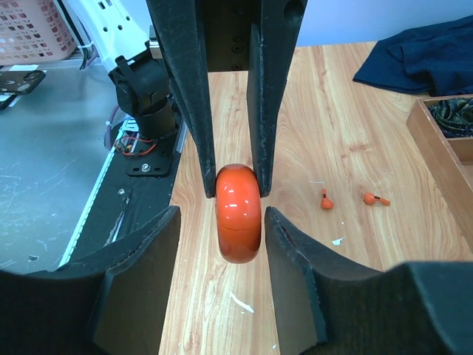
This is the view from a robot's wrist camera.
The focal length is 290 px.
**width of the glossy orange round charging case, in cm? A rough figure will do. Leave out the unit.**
2

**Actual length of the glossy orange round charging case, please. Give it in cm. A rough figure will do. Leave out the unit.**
5

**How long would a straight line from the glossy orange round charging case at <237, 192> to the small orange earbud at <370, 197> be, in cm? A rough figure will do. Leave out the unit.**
30

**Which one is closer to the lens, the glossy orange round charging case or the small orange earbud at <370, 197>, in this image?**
glossy orange round charging case

